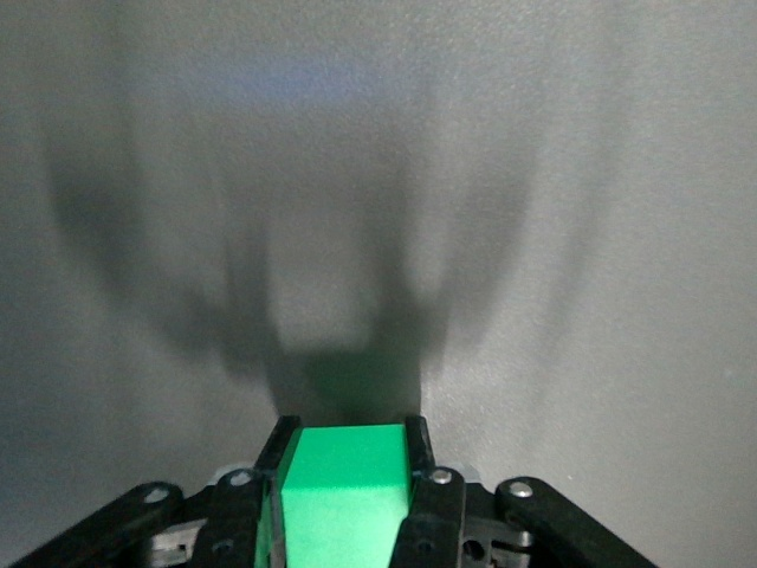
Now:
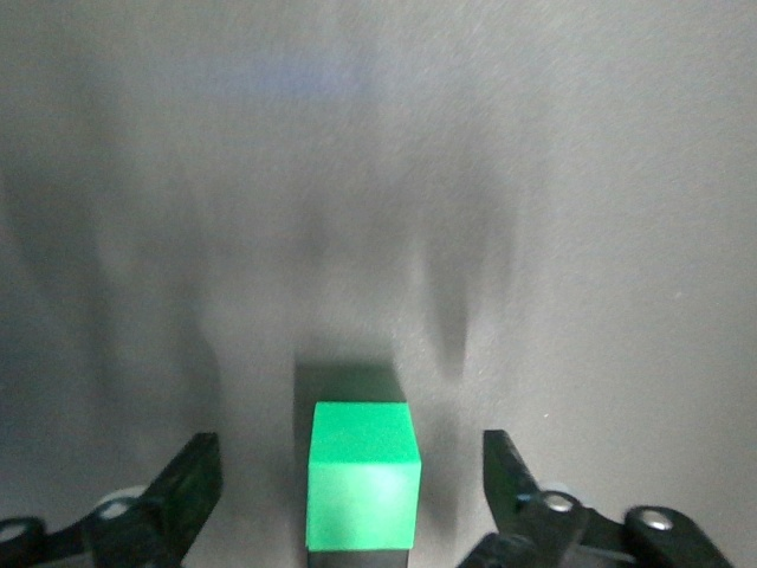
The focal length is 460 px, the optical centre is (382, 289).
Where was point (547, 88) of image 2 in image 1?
[615, 149]
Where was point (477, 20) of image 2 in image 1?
[547, 71]
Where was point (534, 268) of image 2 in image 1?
[575, 333]
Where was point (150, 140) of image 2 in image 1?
[182, 171]
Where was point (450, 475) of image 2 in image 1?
hidden
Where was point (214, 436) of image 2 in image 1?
on the gripper
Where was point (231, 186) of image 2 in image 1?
[263, 224]
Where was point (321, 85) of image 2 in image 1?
[368, 128]
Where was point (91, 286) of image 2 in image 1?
[112, 312]
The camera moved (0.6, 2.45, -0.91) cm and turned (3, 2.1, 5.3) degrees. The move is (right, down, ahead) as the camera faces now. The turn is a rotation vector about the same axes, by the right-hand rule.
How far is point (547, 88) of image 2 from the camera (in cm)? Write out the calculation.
In image 1: (615, 149)
Lens distortion: small
With the camera's turn undone = (615, 149) rotated by (-3, -2.1, -5.3) degrees = (579, 158)
Parallax in y = 158 - 88 = 70 px
Pixels from centre = 158 - 289 = -131 px
Depth = (focal length * move down - pixels from centre * move ahead) / parallax = (460 * 2.45 - (-131) * (-0.91)) / 70 = (1127 - 119.21) / 70 = 1007.79 / 70 = 14.4 cm
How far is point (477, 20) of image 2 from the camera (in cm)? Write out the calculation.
In image 1: (547, 71)
Lens distortion: small
With the camera's turn undone = (547, 71) rotated by (-3, -2.1, -5.3) degrees = (506, 89)
Parallax in y = 89 - 20 = 69 px
Pixels from centre = 89 - 289 = -200 px
Depth = (focal length * move down - pixels from centre * move ahead) / parallax = (460 * 2.45 - (-200) * (-0.91)) / 69 = (1127 - 182) / 69 = 945 / 69 = 13.7 cm
